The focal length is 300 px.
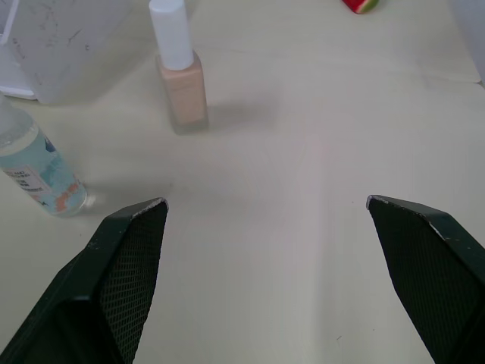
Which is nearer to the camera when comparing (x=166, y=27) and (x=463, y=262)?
(x=463, y=262)

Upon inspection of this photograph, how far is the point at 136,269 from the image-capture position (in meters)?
0.073

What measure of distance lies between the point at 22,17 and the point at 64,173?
0.146m

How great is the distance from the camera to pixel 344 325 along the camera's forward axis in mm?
178

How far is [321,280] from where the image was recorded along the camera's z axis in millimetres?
196

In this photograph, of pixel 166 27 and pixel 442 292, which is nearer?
pixel 442 292

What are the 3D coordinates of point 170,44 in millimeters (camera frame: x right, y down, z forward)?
(-50, -93, 209)

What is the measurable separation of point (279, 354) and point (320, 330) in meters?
0.028

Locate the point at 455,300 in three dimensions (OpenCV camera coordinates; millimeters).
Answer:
(45, 26, 62)

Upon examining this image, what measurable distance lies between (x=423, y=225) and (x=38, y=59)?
12.66 inches

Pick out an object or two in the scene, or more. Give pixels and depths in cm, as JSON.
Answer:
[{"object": "bottles", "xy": [183, 79], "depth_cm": 22.9}]

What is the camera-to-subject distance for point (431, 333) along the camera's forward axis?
70mm

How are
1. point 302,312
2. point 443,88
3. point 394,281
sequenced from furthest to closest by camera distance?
point 443,88
point 302,312
point 394,281

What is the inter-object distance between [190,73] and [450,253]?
207 millimetres

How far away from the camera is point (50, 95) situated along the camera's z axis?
0.290 m

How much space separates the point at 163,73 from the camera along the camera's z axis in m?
0.225

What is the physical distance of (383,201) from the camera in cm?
9.3

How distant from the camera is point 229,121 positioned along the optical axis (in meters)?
0.277
